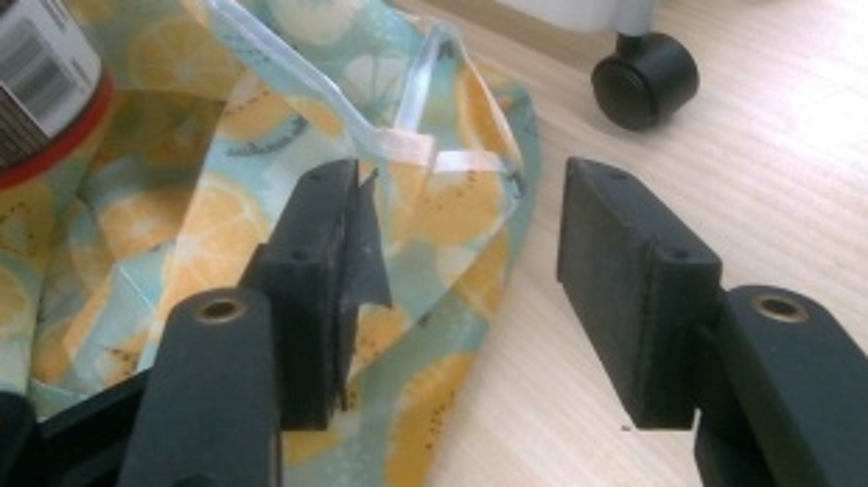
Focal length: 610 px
For the orange-print bag at pixel (7, 289) versus the cart wheel at pixel (648, 76), the deeper object is the cart wheel.
The real-world width of the cart wheel at pixel (648, 76) is close to 4.0 cm.
